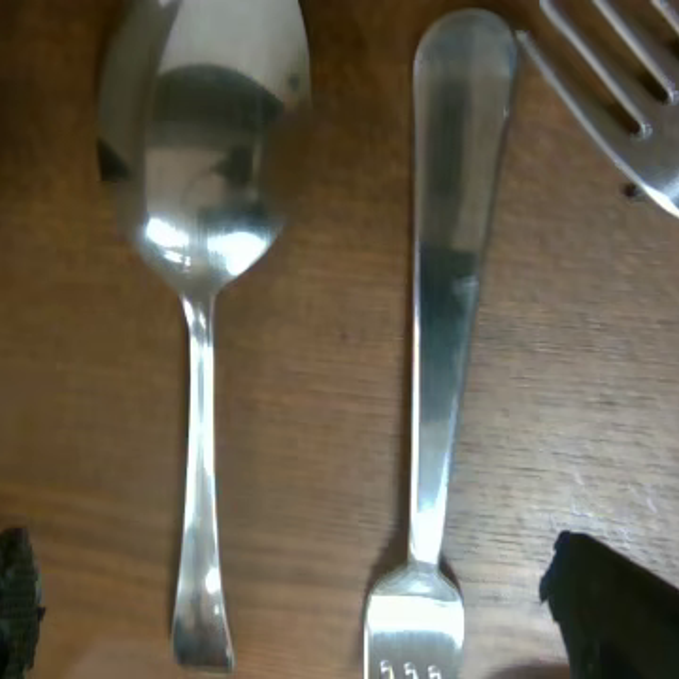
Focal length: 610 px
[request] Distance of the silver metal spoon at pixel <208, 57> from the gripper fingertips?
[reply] It measures 9.4 cm.
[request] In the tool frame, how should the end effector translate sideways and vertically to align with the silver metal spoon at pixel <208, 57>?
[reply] You'd move 1.7 cm left and 7.1 cm up.
